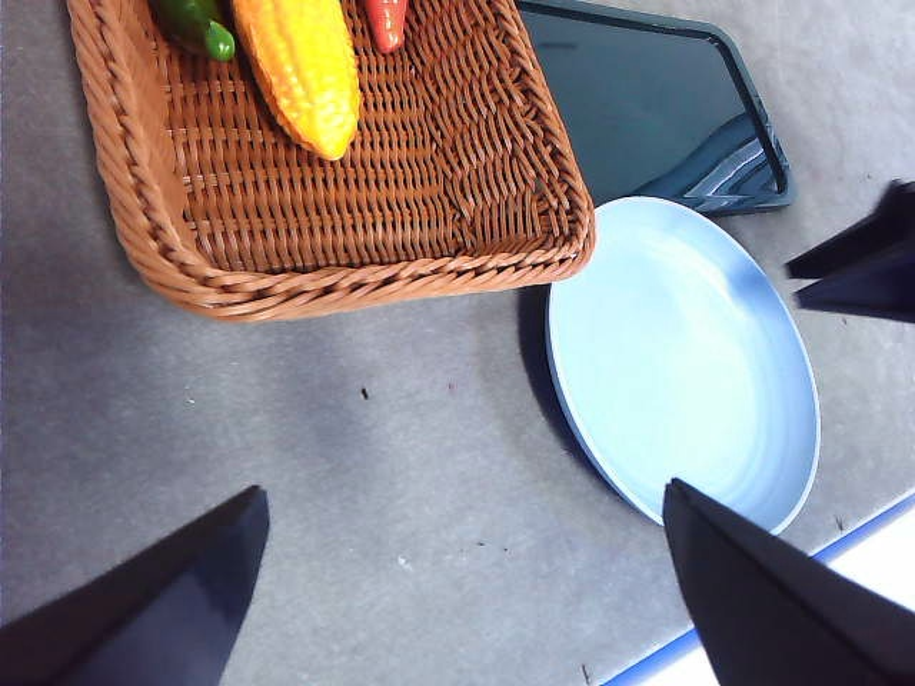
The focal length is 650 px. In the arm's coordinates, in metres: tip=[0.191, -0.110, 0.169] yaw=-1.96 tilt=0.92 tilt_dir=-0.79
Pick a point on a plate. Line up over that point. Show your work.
Plate: pixel (686, 359)
Going straight down, the gripper lands at: (288, 588)
Gap right in the image ≈ 0.225 m
Gap up in the image ≈ 0.141 m
Image right, in the arm's axes = (cos(yaw), sin(yaw)) = (cos(-1.96), sin(-1.96)) = (-0.379, -0.925)
Image up, in the arm's axes = (-sin(yaw), cos(yaw)) = (0.925, -0.379)
Move = gap right × image right + gap up × image up = 0.225 × (-0.379, -0.925) + 0.141 × (0.925, -0.379) = (0.045, -0.262) m
Target = tip + move = (0.191, -0.110) + (0.045, -0.262) = (0.236, -0.372) m
Length of the move = √(0.045² + (-0.262)²) = 0.266 m
Already lined up (within 0.02 m)? 0.266 ≥ 0.02, so no
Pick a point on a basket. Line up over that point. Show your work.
Basket: pixel (358, 280)
Going straight down, the gripper lands at: (288, 588)
Gap right in the image ≈ -0.003 m
Gap up in the image ≈ 0.095 m
Image right, in the arm's axes = (cos(yaw), sin(yaw)) = (cos(-1.96), sin(-1.96)) = (-0.379, -0.925)
Image up, in the arm's axes = (-sin(yaw), cos(yaw)) = (0.925, -0.379)
Move = gap right × image right + gap up × image up = -0.003 × (-0.379, -0.925) + 0.095 × (0.925, -0.379) = (0.089, -0.033) m
Target = tip + move = (0.191, -0.110) + (0.089, -0.033) = (0.280, -0.143) m
Length of the move = √(0.089² + (-0.033)²) = 0.095 m
Already lined up (within 0.02 m)? 0.095 ≥ 0.02, so no
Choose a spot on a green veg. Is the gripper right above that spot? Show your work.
Green veg: pixel (193, 22)
Going straight down, the gripper lands at: (288, 588)
Gap right in the image ≈ -0.074 m
Gap up in the image ≈ 0.201 m
Image right, in the arm's axes = (cos(yaw), sin(yaw)) = (cos(-1.96), sin(-1.96)) = (-0.379, -0.925)
Image up, in the arm's axes = (-sin(yaw), cos(yaw)) = (0.925, -0.379)
Move = gap right × image right + gap up × image up = -0.074 × (-0.379, -0.925) + 0.201 × (0.925, -0.379) = (0.214, -0.008) m
Target = tip + move = (0.191, -0.110) + (0.214, -0.008) = (0.405, -0.118) m
Length of the move = √(0.214² + (-0.008)²) = 0.214 m
Lined up (within 0.02 m)? 0.214 ≥ 0.02, so no
